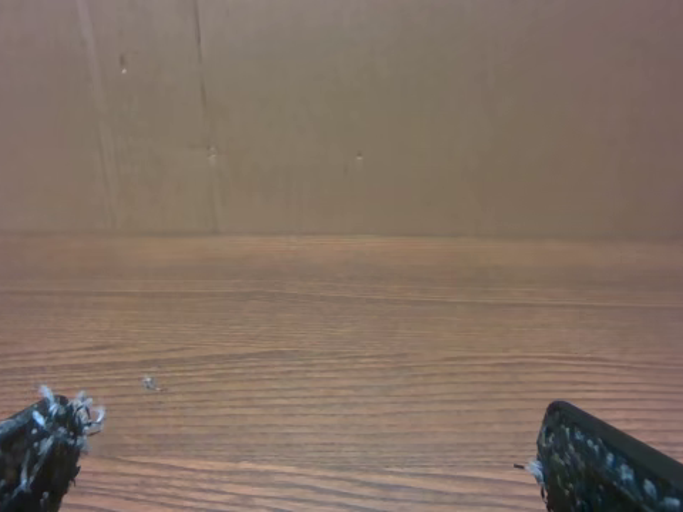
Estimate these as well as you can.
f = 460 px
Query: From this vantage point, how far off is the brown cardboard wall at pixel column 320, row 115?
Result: 57.2 centimetres.
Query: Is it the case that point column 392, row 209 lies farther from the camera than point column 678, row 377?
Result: Yes.
